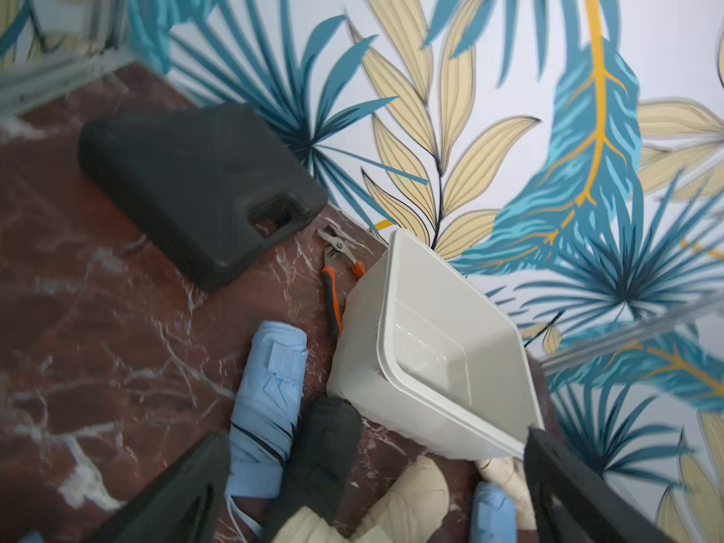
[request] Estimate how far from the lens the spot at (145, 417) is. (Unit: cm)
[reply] 27.4 cm
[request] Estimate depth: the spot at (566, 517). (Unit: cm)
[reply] 7.7 cm
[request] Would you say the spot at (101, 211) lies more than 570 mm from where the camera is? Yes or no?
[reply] no
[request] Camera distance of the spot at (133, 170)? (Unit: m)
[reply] 0.308 m
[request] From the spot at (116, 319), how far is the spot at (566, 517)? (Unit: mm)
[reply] 359 mm
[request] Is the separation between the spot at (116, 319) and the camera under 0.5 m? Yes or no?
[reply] yes
